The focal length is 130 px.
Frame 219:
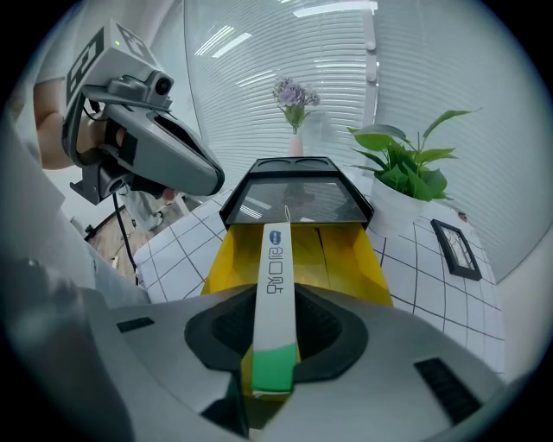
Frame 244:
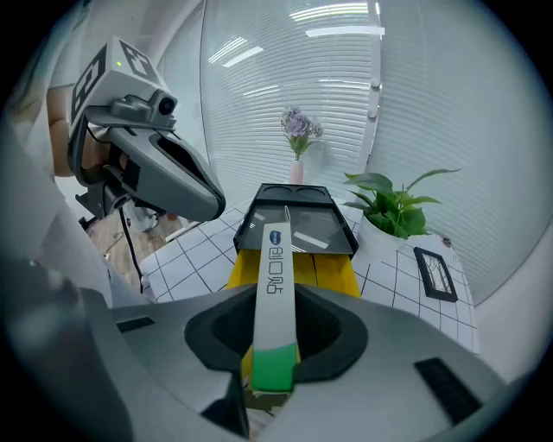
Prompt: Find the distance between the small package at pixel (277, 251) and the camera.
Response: The small package at pixel (277, 251) has a depth from the camera of 4.0 inches.

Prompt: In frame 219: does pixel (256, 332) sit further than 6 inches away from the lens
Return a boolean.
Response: False

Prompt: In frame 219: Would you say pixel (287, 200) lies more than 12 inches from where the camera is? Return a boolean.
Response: False

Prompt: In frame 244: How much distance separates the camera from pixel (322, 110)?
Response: Measured from the camera, pixel (322, 110) is 16.0 inches away.

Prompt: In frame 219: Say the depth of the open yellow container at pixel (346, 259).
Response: The z-distance from the camera to the open yellow container at pixel (346, 259) is 7.1 inches.

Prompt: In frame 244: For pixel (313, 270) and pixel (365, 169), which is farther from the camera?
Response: As for pixel (313, 270) and pixel (365, 169), the farther away is pixel (365, 169).

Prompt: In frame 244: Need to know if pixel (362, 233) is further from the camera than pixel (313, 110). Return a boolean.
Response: False

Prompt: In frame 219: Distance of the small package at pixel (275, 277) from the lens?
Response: The small package at pixel (275, 277) is at a depth of 3.5 inches.

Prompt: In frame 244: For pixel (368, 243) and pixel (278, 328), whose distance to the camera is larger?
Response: Comparing pixel (278, 328) and pixel (368, 243), the more distant object is pixel (368, 243).

